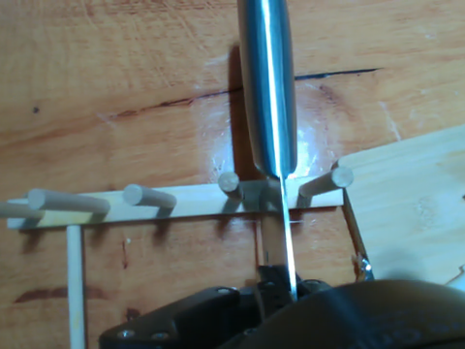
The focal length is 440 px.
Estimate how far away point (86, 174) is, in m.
0.301
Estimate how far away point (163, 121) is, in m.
0.301
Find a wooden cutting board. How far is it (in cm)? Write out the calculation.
Pixel: (423, 233)
Edges: (417, 136), (454, 276)
Size in pixels = √((454 - 417)² + (276 - 136)²) = 145 px
True size ≈ 8.4 cm
Depth = focal length · true size / size in pixels = 440 · 8.4 / 145 = 25.5 cm
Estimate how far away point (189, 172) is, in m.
0.295
